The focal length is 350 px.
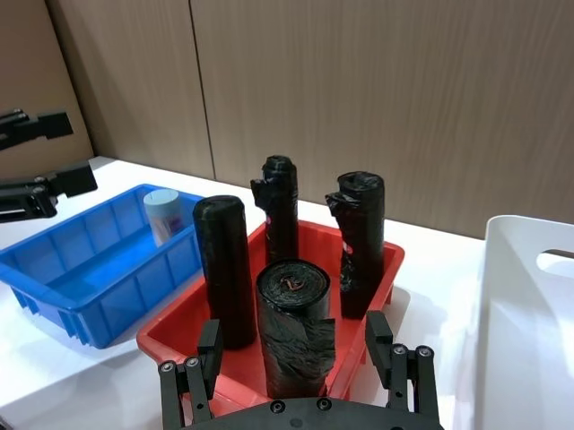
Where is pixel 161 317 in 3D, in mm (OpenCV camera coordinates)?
(-111, 92, 318)

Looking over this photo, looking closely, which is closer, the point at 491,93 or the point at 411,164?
the point at 491,93

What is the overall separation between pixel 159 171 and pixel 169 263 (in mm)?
429

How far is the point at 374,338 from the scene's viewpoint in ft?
0.476

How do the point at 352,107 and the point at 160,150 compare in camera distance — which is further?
the point at 160,150

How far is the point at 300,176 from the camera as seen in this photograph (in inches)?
25.11

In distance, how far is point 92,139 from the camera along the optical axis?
0.878m

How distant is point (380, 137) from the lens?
0.534m

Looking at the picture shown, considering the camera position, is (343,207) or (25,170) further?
(25,170)

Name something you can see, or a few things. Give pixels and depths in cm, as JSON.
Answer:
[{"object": "black rolls", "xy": [291, 327], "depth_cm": 19.4}]

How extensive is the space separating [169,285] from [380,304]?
25.7cm

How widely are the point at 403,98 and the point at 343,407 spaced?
1.544ft

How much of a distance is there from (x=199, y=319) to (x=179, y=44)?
0.506 m

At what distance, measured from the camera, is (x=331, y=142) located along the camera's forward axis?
578 mm

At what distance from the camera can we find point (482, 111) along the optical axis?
451 millimetres

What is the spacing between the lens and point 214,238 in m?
0.302

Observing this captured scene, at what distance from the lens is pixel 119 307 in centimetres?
37.5

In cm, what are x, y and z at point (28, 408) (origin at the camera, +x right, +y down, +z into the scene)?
(-23.5, 17.8, 32.1)
